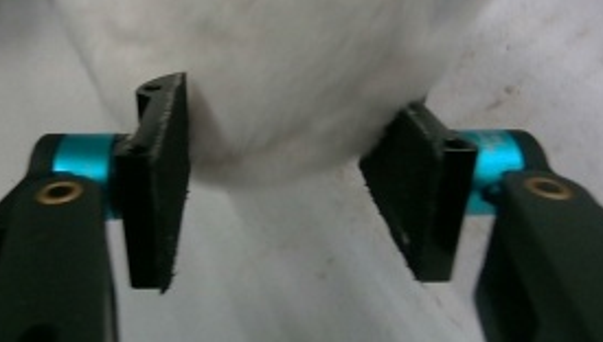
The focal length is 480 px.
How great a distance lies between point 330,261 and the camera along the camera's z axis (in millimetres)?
145

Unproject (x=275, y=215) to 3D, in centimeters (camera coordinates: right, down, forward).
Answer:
(-0.9, 1.4, 15.6)

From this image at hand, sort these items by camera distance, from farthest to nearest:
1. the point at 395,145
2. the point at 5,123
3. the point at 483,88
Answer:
the point at 5,123, the point at 483,88, the point at 395,145

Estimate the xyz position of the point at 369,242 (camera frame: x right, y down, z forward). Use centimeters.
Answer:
(1.9, 2.1, 14.6)

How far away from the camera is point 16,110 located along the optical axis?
21.0 centimetres

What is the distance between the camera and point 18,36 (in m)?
0.242

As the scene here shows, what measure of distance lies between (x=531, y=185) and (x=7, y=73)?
9.61 inches

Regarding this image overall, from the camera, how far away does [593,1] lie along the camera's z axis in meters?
0.177

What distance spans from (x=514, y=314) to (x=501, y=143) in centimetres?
3.2

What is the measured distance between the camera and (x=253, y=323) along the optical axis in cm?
13.9

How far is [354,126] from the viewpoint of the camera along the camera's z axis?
104 millimetres

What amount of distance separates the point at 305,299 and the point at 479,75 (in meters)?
0.096

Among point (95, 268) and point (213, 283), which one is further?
point (213, 283)

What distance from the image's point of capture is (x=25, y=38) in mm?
239

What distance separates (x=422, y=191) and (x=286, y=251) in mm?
71

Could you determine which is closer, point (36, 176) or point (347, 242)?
point (36, 176)

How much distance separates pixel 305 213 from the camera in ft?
0.506

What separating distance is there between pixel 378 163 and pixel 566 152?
0.233ft

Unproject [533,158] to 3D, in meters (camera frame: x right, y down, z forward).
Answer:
(0.040, -0.002, 0.089)

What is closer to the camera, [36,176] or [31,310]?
[31,310]

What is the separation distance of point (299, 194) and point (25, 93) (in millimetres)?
151

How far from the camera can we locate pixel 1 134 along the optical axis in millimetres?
203

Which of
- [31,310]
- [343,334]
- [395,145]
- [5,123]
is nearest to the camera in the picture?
[31,310]
